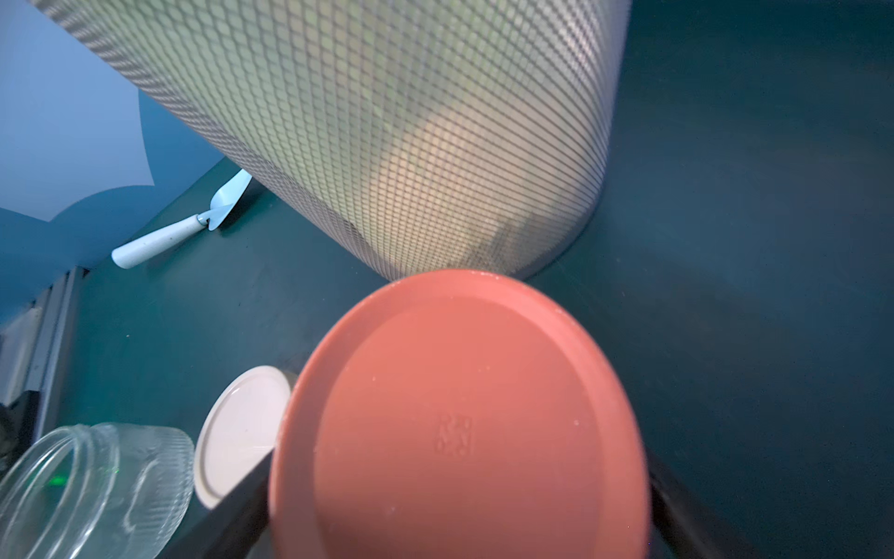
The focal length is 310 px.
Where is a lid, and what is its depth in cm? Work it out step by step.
Position in the image: (461, 443)
Edge pixels: (285, 413), (632, 414)
Size in pixels = sqrt((632 - 285)^2 + (414 - 413)^2) = 347 px
True size ≈ 7.1 cm
Depth = focal length * true size / size in pixels = 310 * 7.1 / 347 = 6.3 cm
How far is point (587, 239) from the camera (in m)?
0.206
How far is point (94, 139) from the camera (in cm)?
43.0
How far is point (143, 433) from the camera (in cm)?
21.4
